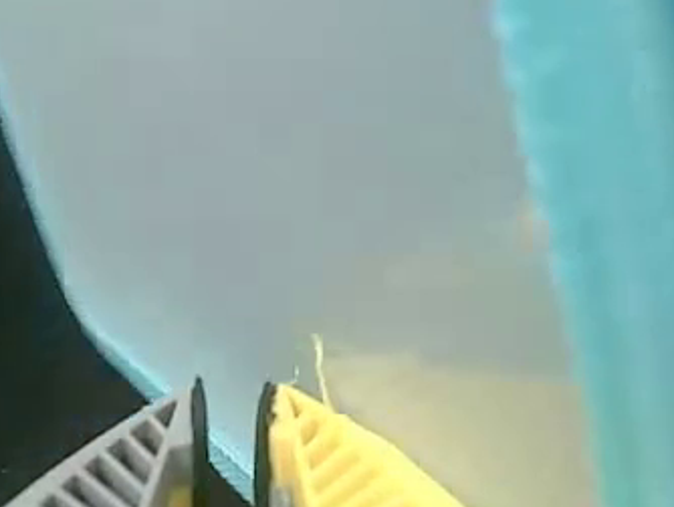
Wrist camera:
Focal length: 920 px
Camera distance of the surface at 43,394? 24.2 cm.
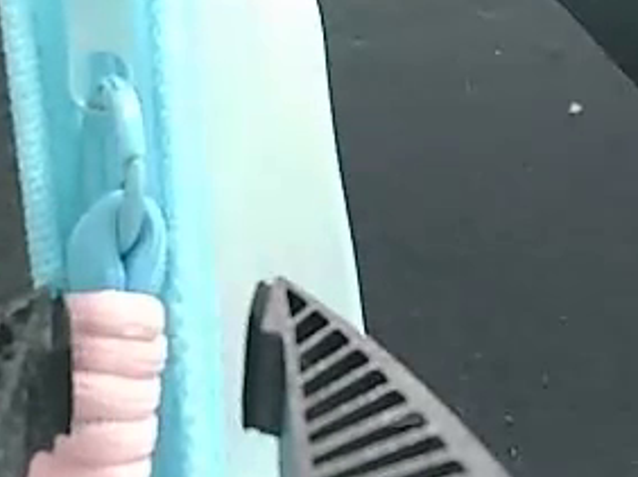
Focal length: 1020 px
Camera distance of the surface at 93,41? 13.1 cm.
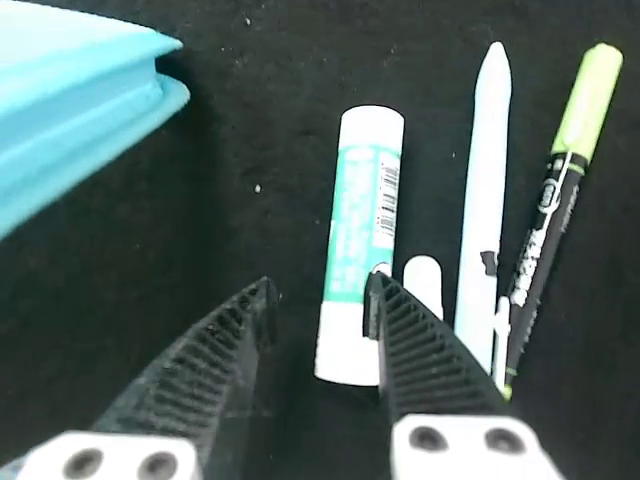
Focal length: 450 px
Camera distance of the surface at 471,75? 16.2 cm.
